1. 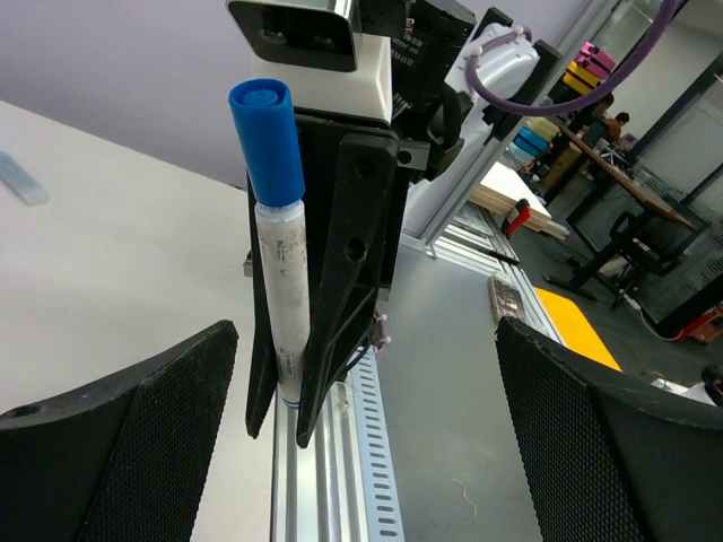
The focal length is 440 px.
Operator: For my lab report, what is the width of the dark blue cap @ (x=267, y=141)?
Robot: around 15 millimetres
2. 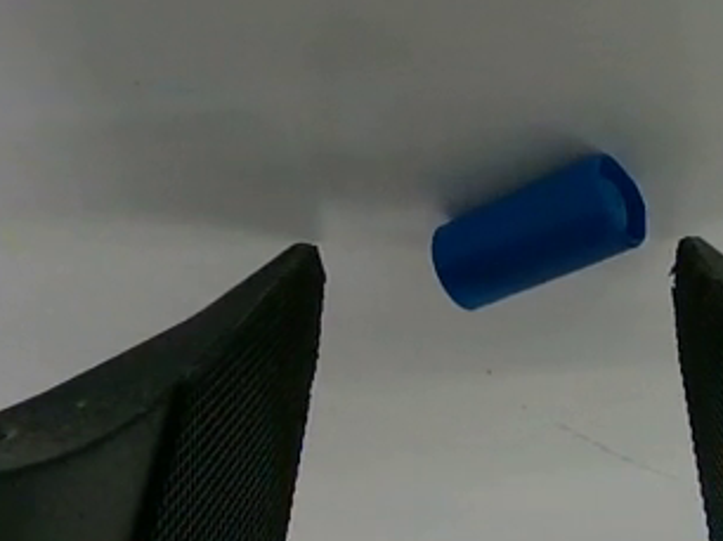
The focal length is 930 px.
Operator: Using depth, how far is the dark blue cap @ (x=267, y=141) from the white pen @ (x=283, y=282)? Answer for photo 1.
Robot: around 51 millimetres
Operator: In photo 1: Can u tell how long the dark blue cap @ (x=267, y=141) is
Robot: around 33 millimetres
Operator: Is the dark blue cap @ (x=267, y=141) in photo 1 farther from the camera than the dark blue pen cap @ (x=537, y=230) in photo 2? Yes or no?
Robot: no
